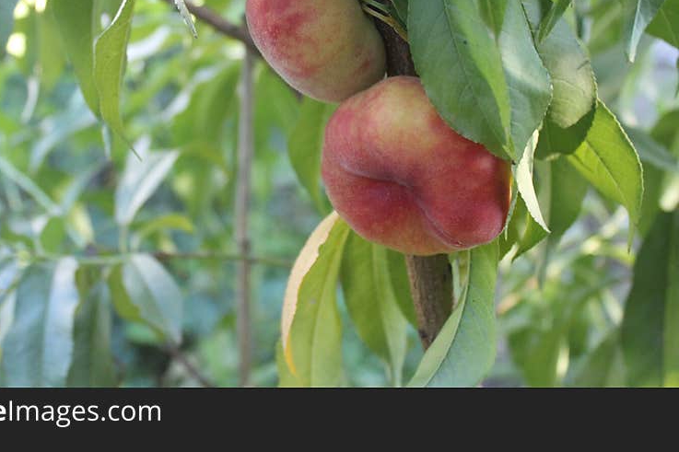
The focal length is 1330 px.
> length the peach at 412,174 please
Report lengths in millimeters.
69
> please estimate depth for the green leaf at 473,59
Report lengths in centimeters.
42.3
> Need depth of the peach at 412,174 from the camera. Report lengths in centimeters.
44.9
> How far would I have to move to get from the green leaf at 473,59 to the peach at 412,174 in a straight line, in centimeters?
4.8
